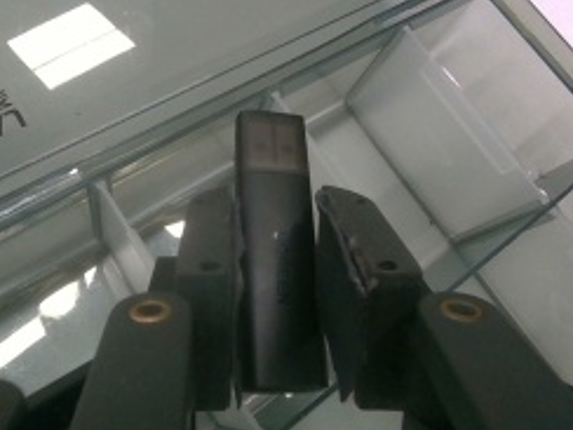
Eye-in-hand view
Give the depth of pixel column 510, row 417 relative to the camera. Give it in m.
0.055
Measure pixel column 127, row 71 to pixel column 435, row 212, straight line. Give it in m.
0.111
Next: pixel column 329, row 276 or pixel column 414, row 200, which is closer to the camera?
pixel column 329, row 276
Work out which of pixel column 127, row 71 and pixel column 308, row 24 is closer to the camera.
pixel column 127, row 71
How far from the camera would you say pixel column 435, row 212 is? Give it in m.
0.175
